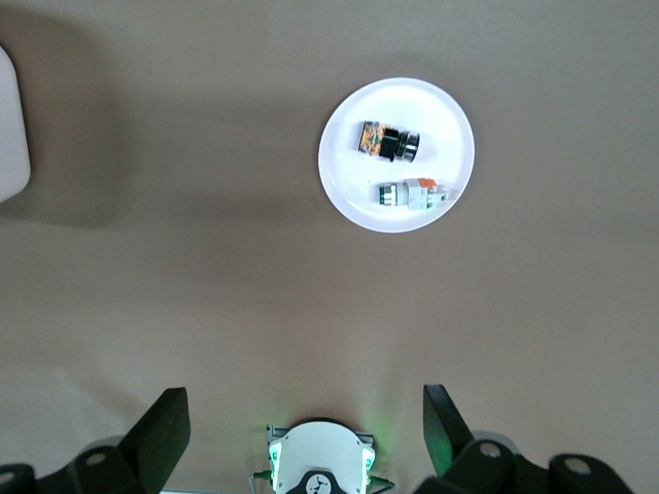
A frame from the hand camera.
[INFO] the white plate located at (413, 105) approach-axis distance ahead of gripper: 313 mm.
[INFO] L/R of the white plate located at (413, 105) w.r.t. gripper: Right.
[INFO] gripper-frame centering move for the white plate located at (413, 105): Right 107 mm; up 188 mm.
